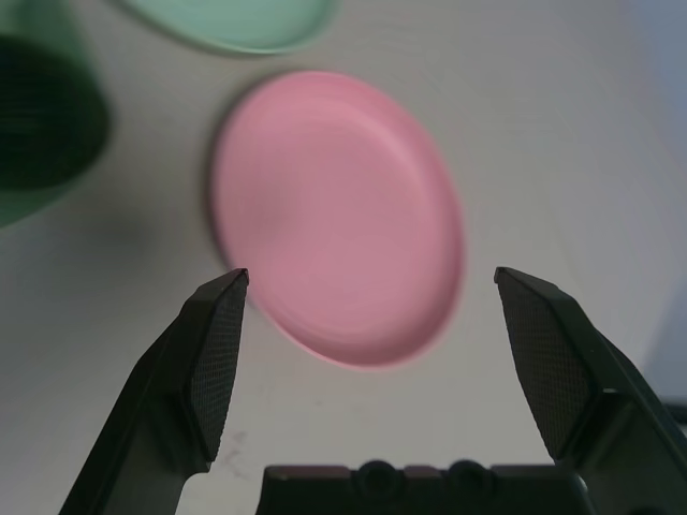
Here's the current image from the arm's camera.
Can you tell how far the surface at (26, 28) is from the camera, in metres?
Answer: about 0.196 m
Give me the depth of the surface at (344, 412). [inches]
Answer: about 9.9 in
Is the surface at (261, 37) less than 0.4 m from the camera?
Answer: yes
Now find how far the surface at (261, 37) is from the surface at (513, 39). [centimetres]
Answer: about 31.3 cm
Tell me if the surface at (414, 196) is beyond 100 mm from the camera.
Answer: yes
